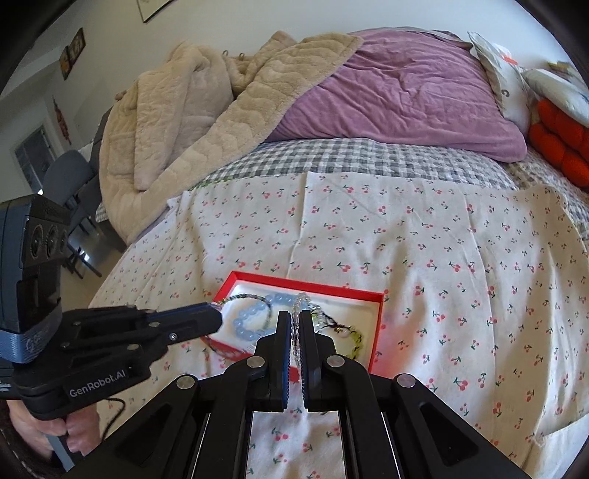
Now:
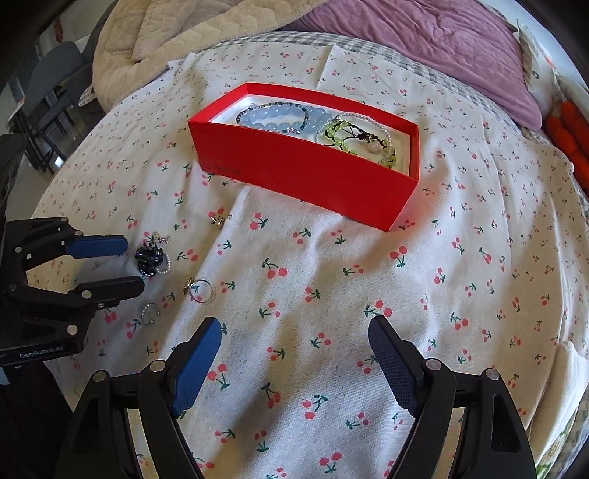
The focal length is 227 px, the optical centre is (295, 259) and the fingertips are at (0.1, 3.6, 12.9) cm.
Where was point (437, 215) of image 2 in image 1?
[409, 370]
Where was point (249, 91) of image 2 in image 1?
[238, 278]
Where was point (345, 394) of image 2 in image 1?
out of view
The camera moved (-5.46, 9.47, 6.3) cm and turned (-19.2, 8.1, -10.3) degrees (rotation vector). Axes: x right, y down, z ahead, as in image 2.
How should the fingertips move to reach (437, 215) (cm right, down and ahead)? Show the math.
Match in image 1: (409, 370)
Lens distortion: too large to triangulate
Estimated depth ≈ 16.3 cm
Right of the camera ≈ 12.0 cm
Down from the camera ≈ -3.7 cm
Offset = (right, down, depth) − fingertips = (12.0, -3.7, 16.3) − (0.1, 3.6, 12.9) = (11.9, -7.3, 3.4) cm
If I closed now, would that point be between the fingertips? no
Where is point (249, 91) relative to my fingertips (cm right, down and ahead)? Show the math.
Match in image 1: (238, 278)
Lens distortion: too large to triangulate
Estimated depth ≈ 18.8 cm
Right of the camera ≈ -4.9 cm
Down from the camera ≈ -17.7 cm
Offset = (right, down, depth) − fingertips = (-4.9, -17.7, 18.8) − (0.1, 3.6, 12.9) = (-5.0, -21.3, 5.9) cm
If I closed now, would that point be between the fingertips? no
